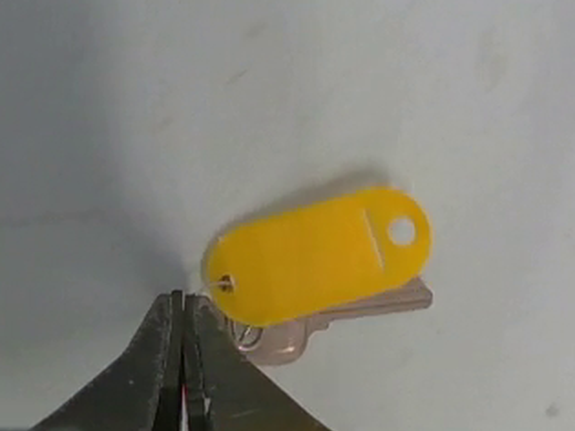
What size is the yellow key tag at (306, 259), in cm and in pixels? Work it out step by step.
Actual size ≈ 5.2 cm
Edges: (210, 288), (427, 224)
Size in pixels = √((427 − 210)² + (288 − 224)²) = 226 px
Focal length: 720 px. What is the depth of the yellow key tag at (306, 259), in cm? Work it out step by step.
Distance = focal length × actual size ÷ size in pixels = 720 × 5.2 ÷ 226 = 16.6 cm
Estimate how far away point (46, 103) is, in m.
0.138
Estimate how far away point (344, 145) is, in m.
0.159
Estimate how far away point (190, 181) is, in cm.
15.0
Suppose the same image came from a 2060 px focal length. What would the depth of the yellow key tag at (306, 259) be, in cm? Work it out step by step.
Distance = focal length × actual size ÷ size in pixels = 2060 × 5.2 ÷ 226 = 47.4 cm
